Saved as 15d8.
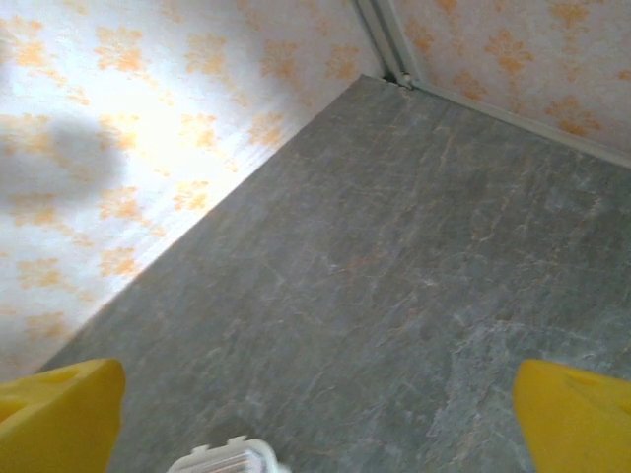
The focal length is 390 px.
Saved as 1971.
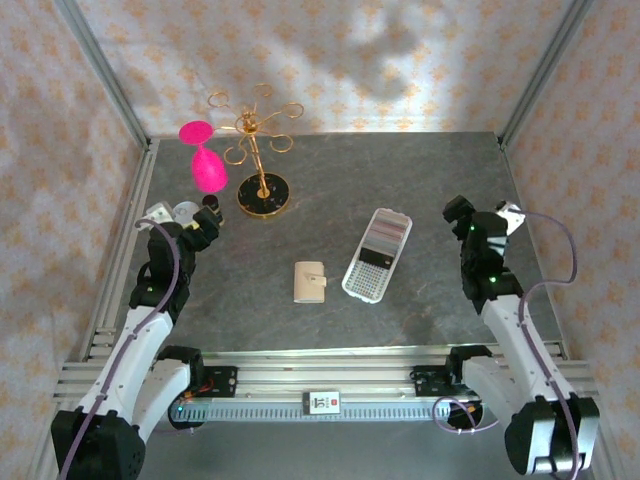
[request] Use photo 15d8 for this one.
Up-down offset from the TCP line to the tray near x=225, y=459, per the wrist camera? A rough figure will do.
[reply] Down by 180 millimetres.
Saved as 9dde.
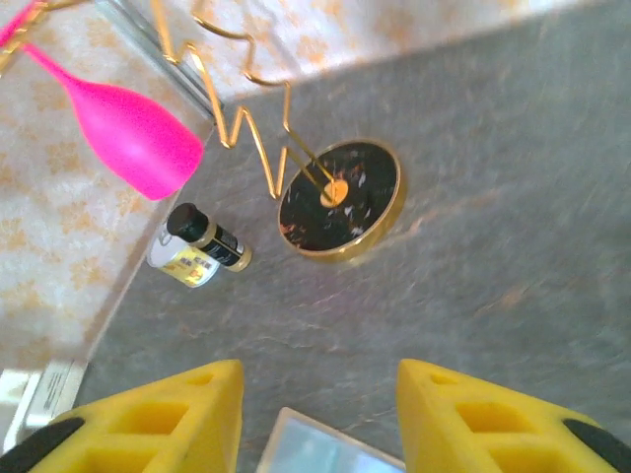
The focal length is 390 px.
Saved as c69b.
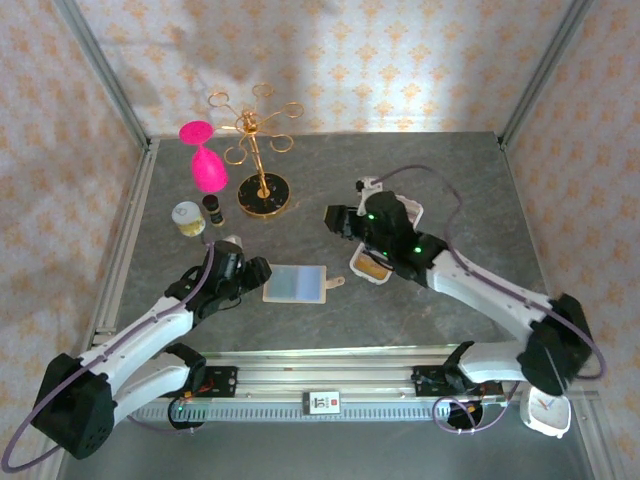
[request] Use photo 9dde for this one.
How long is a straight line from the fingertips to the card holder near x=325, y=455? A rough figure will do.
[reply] 260 millimetres.
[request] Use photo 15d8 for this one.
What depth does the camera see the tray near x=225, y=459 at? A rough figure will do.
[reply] 260 millimetres.
